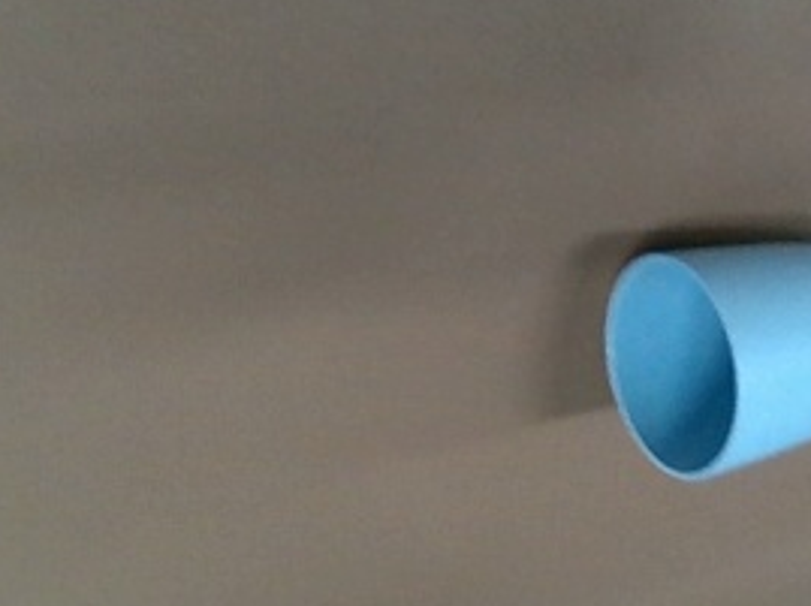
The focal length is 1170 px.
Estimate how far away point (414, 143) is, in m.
0.355
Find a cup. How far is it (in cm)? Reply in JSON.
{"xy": [797, 354], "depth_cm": 38.5}
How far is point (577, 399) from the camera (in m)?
0.444
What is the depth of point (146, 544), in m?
0.391
